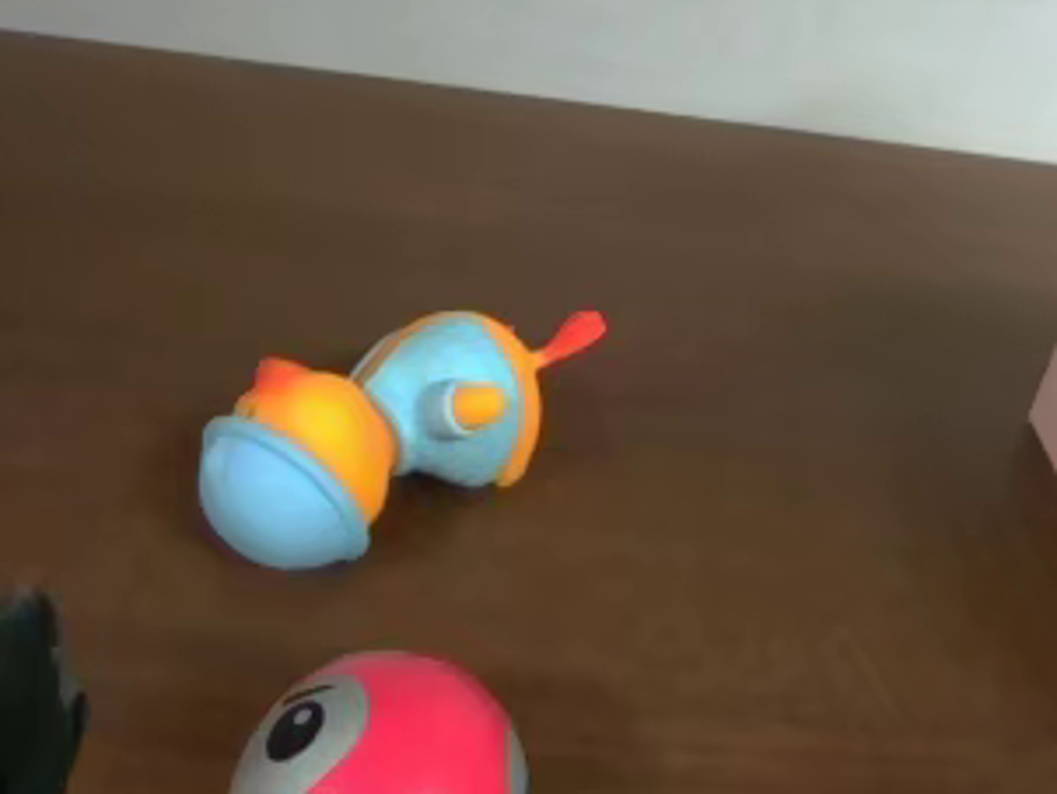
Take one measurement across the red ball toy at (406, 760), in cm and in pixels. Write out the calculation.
Actual span ≈ 5.6 cm
Endpoints: (239, 760), (523, 760)
Apparent span = 523 - 239 = 284 px
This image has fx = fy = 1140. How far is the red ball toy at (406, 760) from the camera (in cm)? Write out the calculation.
Distance from the camera = focal length · actual span / apparent span = 1140 · 5.6 / 284 = 22.5 cm
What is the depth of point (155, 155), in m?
0.526
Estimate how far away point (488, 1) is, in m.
0.610
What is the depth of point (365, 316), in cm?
43.3
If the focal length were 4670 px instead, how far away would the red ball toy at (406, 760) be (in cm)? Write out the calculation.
Distance from the camera = focal length · actual span / apparent span = 4670 · 5.6 / 284 = 92.1 cm
